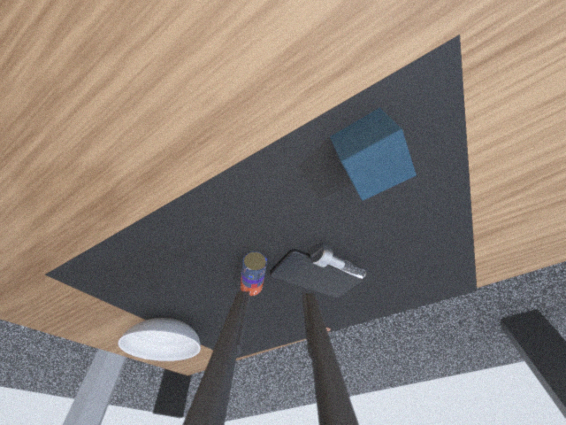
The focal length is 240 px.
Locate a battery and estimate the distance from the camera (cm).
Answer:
[253, 272], 31.8 cm

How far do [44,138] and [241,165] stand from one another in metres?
0.179

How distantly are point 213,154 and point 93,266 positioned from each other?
26.3 centimetres

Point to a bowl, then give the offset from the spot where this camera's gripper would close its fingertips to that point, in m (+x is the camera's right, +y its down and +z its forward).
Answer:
(161, 341), offset (-0.244, 0.217, 0.363)

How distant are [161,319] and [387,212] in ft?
1.358

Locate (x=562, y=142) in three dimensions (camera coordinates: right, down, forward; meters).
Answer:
(0.289, -0.073, 0.251)

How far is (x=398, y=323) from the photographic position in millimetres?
2259

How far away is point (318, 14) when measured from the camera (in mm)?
174

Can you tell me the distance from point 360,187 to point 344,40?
115 millimetres

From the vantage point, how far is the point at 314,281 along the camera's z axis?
1.257 feet

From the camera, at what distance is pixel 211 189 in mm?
269

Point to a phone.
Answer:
(313, 274)

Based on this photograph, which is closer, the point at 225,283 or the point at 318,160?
the point at 318,160

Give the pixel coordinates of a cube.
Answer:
[374,153]

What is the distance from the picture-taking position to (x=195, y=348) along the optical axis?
48.0 cm

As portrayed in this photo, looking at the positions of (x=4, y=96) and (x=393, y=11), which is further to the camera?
(x=4, y=96)

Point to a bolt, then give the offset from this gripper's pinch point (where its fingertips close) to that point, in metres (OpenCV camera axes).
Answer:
[326,257], offset (0.060, 0.013, 0.183)

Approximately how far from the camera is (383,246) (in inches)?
13.71

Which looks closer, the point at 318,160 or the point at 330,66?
the point at 330,66

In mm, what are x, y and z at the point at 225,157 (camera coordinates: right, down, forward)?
(-57, -56, 244)

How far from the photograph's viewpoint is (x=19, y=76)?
190 mm

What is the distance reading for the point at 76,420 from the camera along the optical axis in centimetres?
133.9
